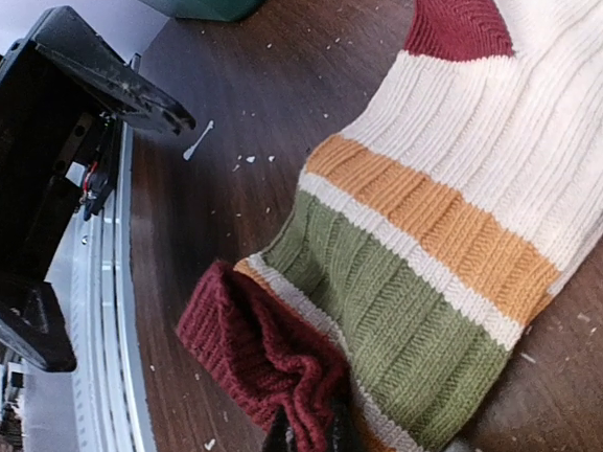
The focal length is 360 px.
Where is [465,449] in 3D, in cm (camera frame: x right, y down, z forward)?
(4.2, 5.7, 7.2)

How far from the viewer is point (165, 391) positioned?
0.161 meters

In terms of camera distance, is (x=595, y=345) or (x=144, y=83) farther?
(x=144, y=83)

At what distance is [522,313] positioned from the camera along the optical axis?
70 mm

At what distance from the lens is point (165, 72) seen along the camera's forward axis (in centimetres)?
32.5

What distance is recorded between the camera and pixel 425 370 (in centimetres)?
7.6

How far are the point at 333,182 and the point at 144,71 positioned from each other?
39.8 cm

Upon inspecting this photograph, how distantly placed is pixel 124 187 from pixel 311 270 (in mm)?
240

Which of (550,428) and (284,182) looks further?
(284,182)

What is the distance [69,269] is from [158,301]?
0.797ft

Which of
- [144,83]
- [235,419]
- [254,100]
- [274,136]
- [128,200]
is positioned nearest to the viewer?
[144,83]

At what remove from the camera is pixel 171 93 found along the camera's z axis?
0.933 ft

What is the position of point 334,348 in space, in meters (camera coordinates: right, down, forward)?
(0.009, 0.034, 0.094)

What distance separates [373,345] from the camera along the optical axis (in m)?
0.085

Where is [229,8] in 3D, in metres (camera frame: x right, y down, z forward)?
(-0.054, -0.159, 0.224)

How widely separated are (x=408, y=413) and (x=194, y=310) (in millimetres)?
65

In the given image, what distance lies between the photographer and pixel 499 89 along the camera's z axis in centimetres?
8.7

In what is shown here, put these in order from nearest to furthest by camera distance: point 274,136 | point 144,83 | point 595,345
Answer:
point 595,345
point 144,83
point 274,136

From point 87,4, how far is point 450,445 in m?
0.621

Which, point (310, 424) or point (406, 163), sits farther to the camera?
point (406, 163)

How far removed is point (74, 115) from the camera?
14.0cm

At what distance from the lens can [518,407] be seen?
0.220 ft

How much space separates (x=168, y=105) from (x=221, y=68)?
15.2cm
